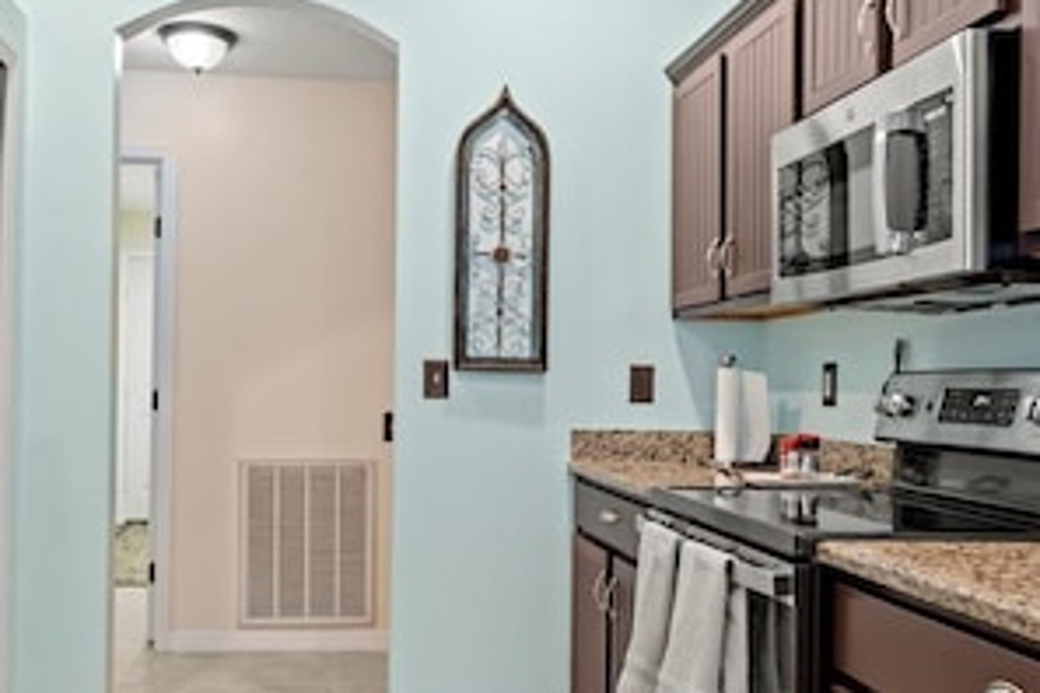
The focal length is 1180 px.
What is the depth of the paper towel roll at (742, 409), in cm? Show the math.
Edges: (745, 368), (742, 465)
Actual size: about 28.6 cm
Size in pixels = sqrt((745 - 742)^2 + (465 - 368)^2) = 97 px
Depth = focal length * actual size / size in pixels = 1180 * 28.6 / 97 = 347.9 cm
